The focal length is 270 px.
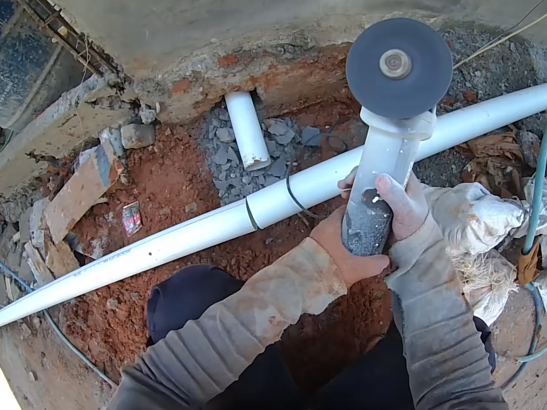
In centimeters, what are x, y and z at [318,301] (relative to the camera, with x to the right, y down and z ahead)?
(4.6, 10.2, 27.3)

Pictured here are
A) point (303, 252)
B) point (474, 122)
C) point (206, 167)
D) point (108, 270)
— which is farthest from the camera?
point (206, 167)

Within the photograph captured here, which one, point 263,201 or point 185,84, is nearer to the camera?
point 263,201

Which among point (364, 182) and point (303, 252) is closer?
point (364, 182)

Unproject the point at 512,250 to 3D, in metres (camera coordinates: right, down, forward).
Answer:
(0.715, 0.126, 0.579)

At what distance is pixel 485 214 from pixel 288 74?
68.1 centimetres

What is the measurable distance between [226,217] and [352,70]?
526mm

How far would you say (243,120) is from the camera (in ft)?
2.849

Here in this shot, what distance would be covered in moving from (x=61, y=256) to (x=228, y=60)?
0.914 m

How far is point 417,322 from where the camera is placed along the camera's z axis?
265 mm

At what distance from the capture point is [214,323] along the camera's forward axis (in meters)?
0.267

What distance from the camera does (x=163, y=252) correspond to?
2.309 feet

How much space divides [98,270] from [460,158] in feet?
3.797

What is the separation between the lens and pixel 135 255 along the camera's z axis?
0.718m

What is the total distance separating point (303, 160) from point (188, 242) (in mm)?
501

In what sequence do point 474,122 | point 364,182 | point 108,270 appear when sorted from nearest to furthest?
point 364,182, point 474,122, point 108,270

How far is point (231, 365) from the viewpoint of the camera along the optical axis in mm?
253

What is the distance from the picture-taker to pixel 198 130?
95.7cm

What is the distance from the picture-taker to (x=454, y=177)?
639mm

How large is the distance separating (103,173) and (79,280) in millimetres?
380

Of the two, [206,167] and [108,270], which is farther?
[206,167]

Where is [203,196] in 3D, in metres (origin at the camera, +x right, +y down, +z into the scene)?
(-0.233, -0.030, 0.895)

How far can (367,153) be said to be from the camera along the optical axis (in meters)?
0.265
